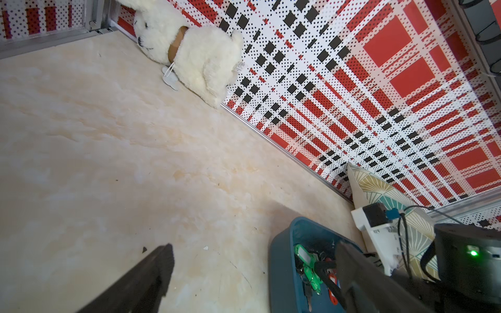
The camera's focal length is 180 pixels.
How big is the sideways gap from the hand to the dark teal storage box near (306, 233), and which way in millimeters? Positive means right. 103
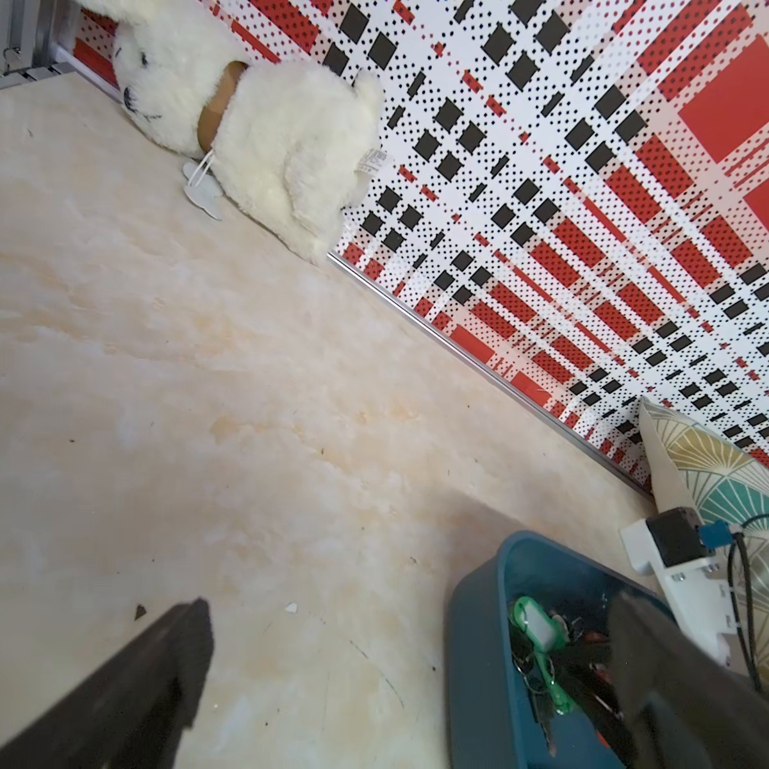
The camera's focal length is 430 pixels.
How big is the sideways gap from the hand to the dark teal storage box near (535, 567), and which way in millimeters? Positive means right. 97
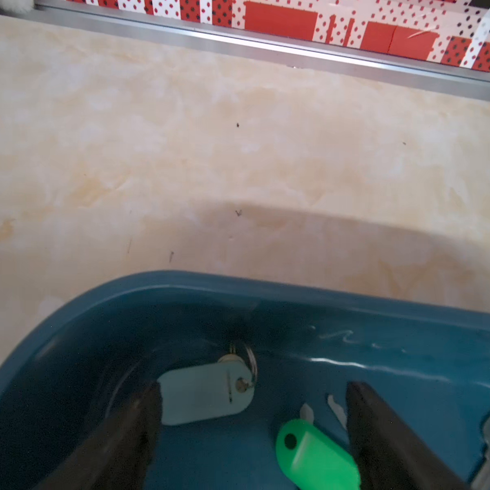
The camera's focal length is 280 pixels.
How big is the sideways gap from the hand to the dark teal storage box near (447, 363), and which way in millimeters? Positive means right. 97
